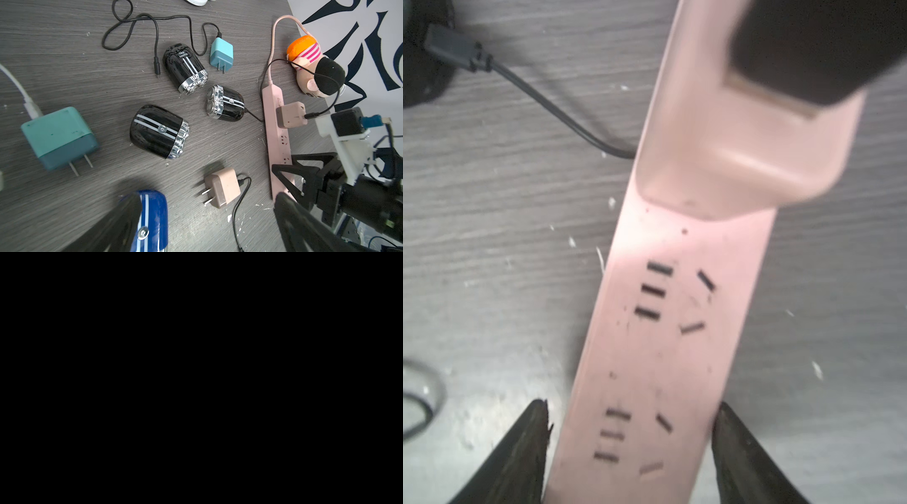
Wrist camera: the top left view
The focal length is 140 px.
Comparing how far the small teal adapter near (221, 54) and the loose beige adapter near (222, 187) are from the camera, the farther is the small teal adapter.
In this photo, of the pink power strip near (276, 135) and point (118, 125), the one closer to the camera is point (118, 125).
Of the pair the black shaver near (227, 104) and the blue shaver near (152, 217), the one farther out is the black shaver.
Of the larger teal adapter near (58, 135) and the doll near (315, 70), the one in front from the camera's view is the larger teal adapter.
The 3D distance between the pink power strip near (276, 135) and the doll near (315, 70) comes to 22.6 centimeters.
As for point (83, 130) and point (95, 44), the farther away is point (95, 44).
Along the camera's viewing axis, point (75, 198) is 14.7 centimeters out.
